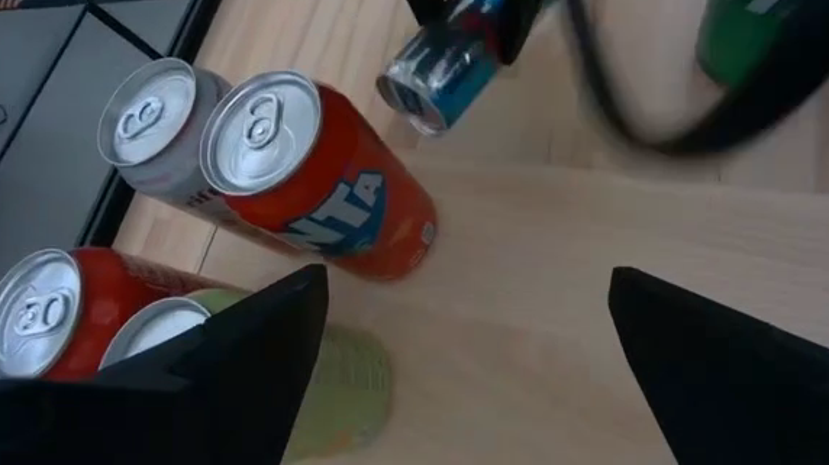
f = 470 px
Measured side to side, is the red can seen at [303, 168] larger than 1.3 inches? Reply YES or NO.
YES
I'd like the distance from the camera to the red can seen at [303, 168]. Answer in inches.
6.6 inches
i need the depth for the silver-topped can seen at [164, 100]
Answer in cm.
20.2 centimetres
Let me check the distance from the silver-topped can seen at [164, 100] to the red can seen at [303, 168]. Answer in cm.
8.5 centimetres
